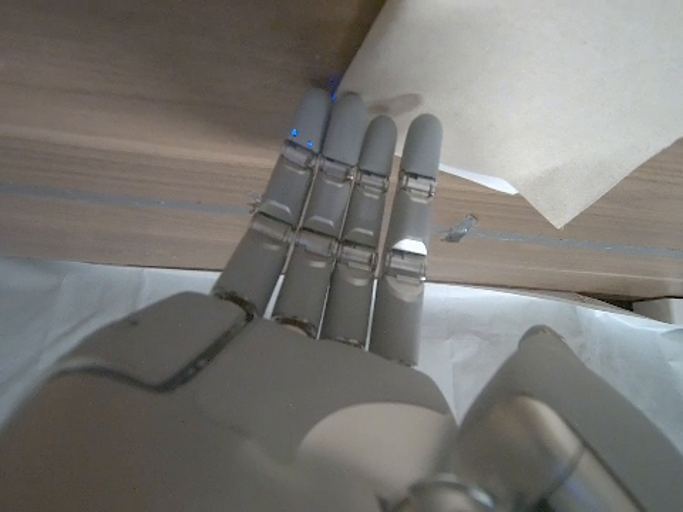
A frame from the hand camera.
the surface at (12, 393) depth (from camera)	47.0 cm
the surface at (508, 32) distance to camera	10.2 cm
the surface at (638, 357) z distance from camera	54.5 cm
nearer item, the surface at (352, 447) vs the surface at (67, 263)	The surface at (352, 447)
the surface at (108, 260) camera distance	48.5 cm
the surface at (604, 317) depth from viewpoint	54.8 cm
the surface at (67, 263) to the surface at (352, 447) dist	62.9 cm
